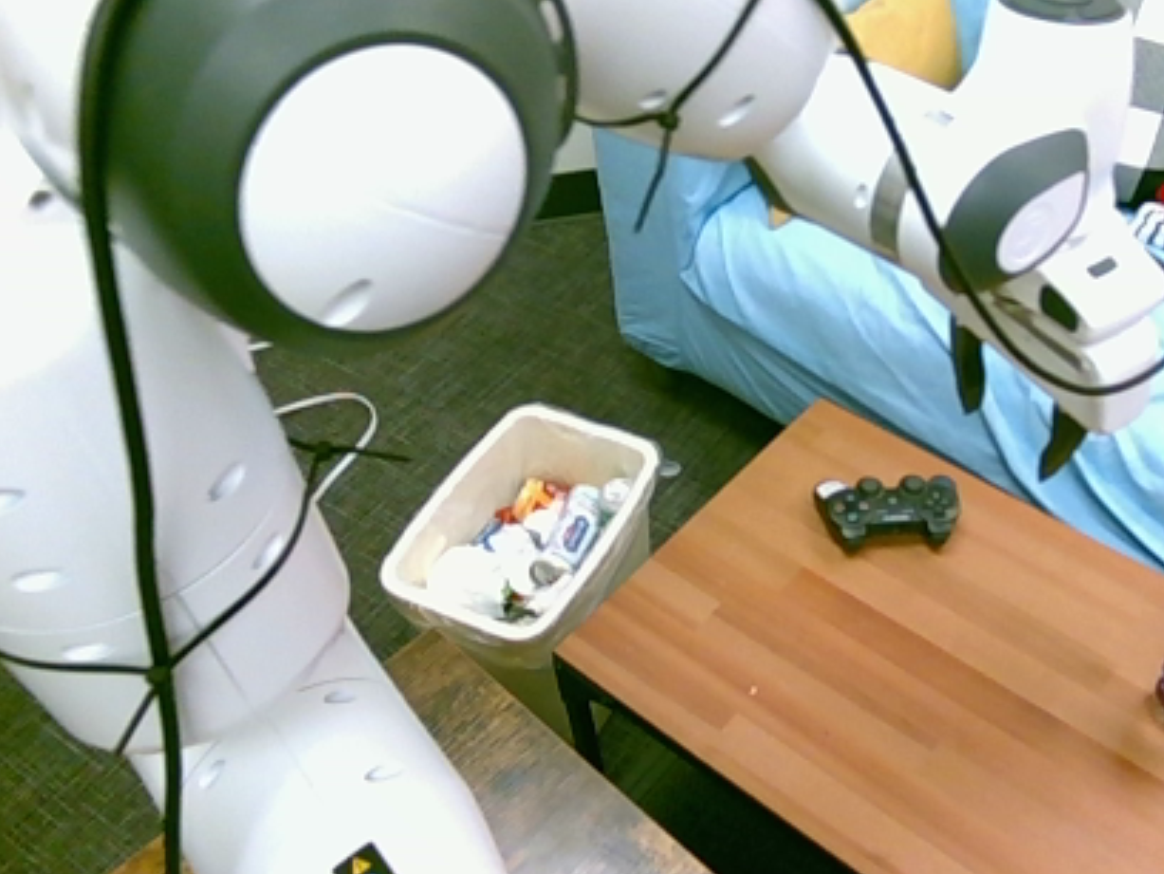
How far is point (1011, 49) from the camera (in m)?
0.568
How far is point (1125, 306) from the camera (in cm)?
64.4
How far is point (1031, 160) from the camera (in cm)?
55.7
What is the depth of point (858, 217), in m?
0.603
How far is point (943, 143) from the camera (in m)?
0.562
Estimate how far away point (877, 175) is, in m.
0.582
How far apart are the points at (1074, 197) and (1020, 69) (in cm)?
7.3
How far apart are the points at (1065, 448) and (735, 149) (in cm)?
44.3
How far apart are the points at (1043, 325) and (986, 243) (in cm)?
16.7
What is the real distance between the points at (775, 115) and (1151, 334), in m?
0.359
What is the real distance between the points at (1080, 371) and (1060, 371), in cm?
2.0
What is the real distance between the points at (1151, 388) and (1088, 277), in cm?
9.1
